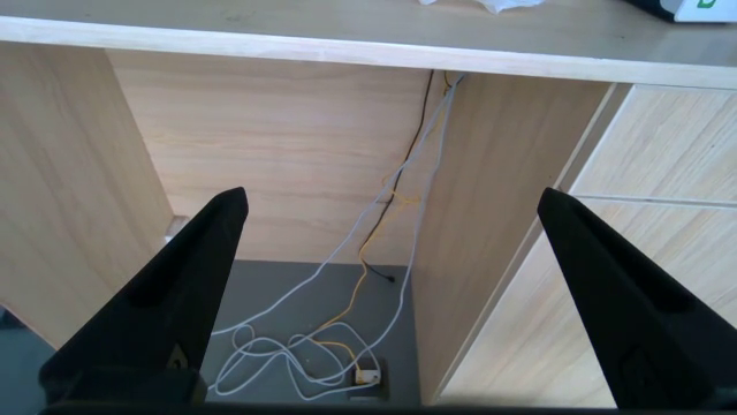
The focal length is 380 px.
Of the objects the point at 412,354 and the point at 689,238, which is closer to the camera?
the point at 689,238

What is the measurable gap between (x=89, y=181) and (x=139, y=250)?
25.7 cm

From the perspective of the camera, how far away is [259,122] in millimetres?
953

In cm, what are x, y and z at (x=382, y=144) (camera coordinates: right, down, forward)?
(2.7, -17.0, 99.2)

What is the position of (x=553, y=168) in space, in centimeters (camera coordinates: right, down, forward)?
(19.9, -4.8, 43.6)

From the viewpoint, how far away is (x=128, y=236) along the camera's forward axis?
3.119 feet

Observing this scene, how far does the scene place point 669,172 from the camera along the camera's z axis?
1.242 ft

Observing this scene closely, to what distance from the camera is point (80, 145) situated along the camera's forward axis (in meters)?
0.78

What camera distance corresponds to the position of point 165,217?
1.12 metres

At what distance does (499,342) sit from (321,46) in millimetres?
579

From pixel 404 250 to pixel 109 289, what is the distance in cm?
81.1

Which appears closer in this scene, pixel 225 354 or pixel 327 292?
pixel 225 354

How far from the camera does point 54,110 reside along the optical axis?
0.71 m

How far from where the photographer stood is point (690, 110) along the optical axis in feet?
1.08

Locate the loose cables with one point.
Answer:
[334, 345]

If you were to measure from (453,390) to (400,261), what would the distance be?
1.745ft

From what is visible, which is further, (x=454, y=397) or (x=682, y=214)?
(x=454, y=397)

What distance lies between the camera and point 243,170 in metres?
1.06
